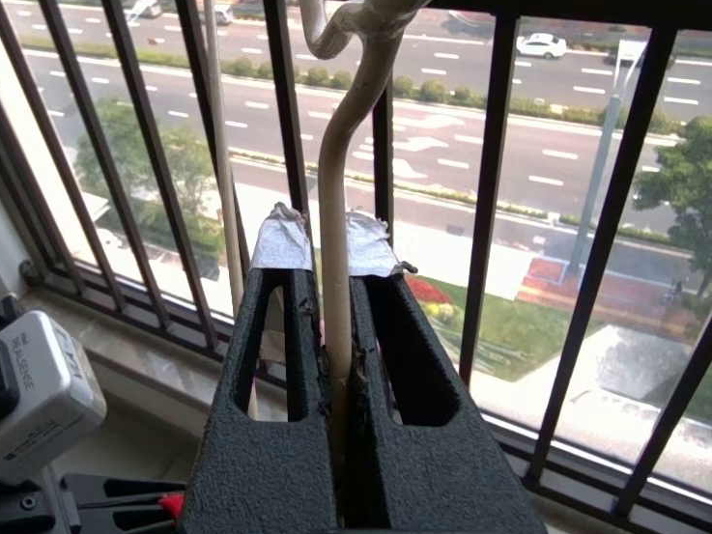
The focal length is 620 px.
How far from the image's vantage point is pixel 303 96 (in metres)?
0.815

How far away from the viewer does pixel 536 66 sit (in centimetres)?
65.9

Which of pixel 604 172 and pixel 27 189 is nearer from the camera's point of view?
pixel 604 172

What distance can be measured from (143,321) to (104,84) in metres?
0.549

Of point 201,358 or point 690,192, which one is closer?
point 690,192

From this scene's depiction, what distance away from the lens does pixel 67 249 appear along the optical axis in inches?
53.94

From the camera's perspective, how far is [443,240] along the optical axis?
2.873 feet

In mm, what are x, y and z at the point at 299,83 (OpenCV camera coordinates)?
(-73, -238, 803)

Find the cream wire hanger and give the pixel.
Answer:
(336,166)

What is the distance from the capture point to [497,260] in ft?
2.775

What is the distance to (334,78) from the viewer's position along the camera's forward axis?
0.778 meters

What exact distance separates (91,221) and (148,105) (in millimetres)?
401

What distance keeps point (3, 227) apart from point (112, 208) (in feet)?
1.135

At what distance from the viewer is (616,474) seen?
38.56 inches

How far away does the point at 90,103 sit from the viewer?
101.9 centimetres

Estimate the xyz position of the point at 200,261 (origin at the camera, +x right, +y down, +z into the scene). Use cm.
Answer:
(-29.8, -1.2, 118.3)

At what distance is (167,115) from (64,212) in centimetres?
50.1

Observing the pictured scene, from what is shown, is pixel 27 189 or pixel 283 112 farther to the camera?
pixel 27 189
